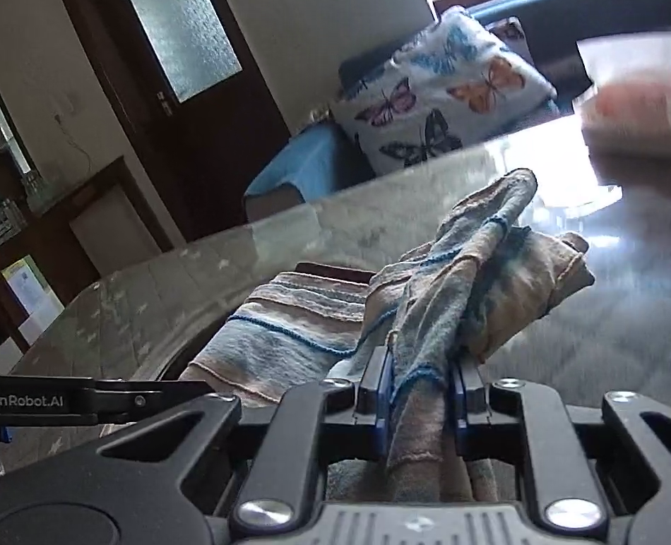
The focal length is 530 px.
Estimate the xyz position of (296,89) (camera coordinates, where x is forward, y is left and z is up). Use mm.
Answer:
(2128, 182, 770)

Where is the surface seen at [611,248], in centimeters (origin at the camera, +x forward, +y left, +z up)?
(34.3, -19.9, 1.5)

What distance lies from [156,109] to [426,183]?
2.413 m

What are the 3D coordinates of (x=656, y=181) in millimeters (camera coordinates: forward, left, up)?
(379, -270, 75)

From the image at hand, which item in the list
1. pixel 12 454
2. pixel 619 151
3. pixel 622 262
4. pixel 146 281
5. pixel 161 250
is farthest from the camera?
pixel 161 250

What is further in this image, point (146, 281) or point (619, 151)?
point (146, 281)

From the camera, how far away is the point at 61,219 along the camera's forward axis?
228.1cm

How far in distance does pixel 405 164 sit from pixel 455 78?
324mm

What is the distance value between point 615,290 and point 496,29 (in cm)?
160.3

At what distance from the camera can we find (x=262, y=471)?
69mm

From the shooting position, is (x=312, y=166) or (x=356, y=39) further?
(x=356, y=39)

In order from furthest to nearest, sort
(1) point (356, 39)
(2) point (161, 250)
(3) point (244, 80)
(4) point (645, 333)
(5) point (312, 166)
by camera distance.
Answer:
1. (2) point (161, 250)
2. (3) point (244, 80)
3. (1) point (356, 39)
4. (5) point (312, 166)
5. (4) point (645, 333)

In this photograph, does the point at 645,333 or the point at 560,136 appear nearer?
the point at 645,333

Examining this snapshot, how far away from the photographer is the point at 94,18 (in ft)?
7.574

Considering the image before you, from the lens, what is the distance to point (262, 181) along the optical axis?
155.0cm

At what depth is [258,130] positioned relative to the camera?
7.924 feet

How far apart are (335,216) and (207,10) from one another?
2.185 meters

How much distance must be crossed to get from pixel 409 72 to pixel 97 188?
5.502 ft

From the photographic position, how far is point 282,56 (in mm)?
2069

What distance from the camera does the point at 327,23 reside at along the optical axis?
1.948 m

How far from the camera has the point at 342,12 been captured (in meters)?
1.908

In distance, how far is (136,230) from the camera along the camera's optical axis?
2.795 m

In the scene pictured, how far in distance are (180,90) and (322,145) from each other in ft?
4.537
